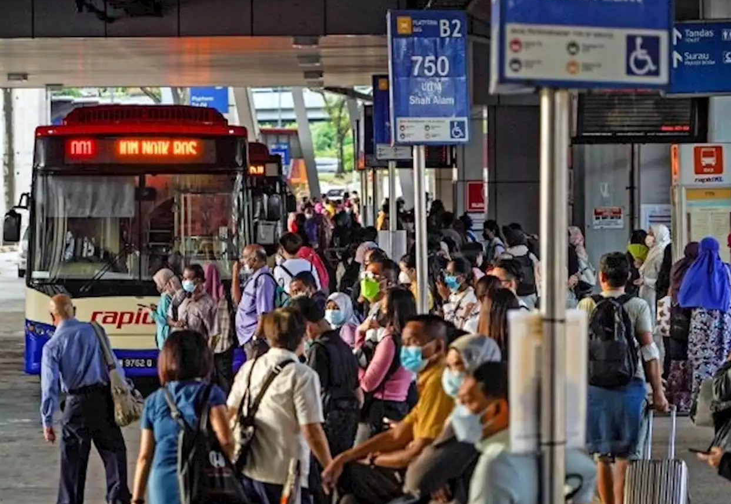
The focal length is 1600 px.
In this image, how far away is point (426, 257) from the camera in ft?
40.8

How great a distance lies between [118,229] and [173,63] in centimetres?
1293

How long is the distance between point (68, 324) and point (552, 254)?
18.3ft

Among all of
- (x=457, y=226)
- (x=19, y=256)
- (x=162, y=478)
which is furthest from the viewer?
(x=19, y=256)

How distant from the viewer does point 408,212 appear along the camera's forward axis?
34.7m

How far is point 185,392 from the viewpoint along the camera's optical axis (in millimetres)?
7563

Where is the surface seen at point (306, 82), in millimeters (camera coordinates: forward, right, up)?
(35689, -1326, 3793)

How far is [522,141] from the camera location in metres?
30.9

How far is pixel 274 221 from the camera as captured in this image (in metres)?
21.7

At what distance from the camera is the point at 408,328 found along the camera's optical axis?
7.76 meters

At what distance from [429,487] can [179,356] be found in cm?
164

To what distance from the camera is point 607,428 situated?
32.2ft

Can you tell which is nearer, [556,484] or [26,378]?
[556,484]

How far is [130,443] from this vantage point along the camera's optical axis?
48.6ft

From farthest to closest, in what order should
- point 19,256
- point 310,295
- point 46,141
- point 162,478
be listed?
1. point 19,256
2. point 46,141
3. point 310,295
4. point 162,478

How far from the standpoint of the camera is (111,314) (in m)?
16.5

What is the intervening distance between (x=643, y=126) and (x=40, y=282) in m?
6.95

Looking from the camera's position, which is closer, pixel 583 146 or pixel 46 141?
pixel 46 141

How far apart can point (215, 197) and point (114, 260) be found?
4.01ft

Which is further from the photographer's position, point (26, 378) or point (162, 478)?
point (26, 378)

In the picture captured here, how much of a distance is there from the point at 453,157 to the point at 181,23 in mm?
11527

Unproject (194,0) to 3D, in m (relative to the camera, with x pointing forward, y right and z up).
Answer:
(22.05, -2.36, 3.46)

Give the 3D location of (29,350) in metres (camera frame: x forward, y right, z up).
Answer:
(16.67, -3.51, -1.02)
